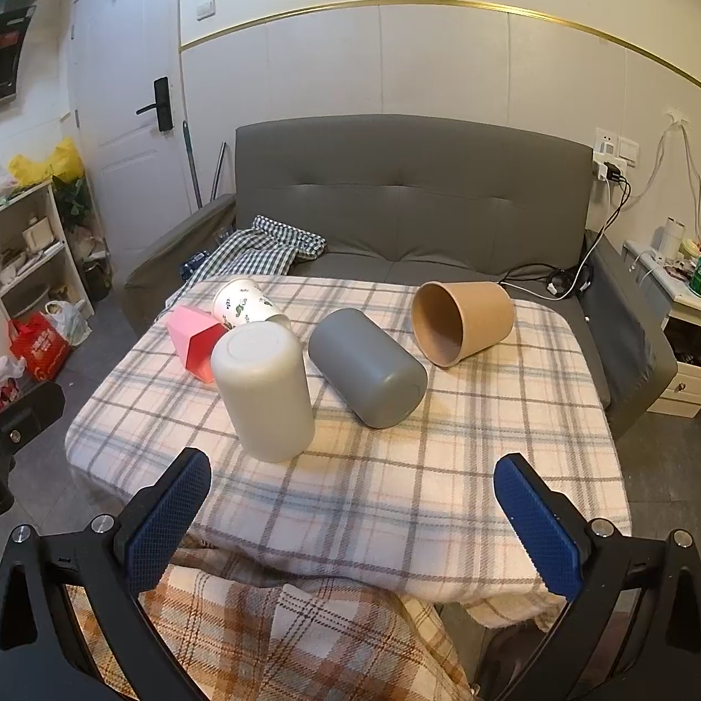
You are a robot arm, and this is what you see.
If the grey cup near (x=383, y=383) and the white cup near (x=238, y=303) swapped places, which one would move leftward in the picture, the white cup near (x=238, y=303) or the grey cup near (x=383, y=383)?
The grey cup

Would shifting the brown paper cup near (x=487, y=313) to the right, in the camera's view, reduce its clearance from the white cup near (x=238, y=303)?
No

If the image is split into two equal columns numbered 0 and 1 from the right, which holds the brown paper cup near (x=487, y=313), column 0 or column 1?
Column 0

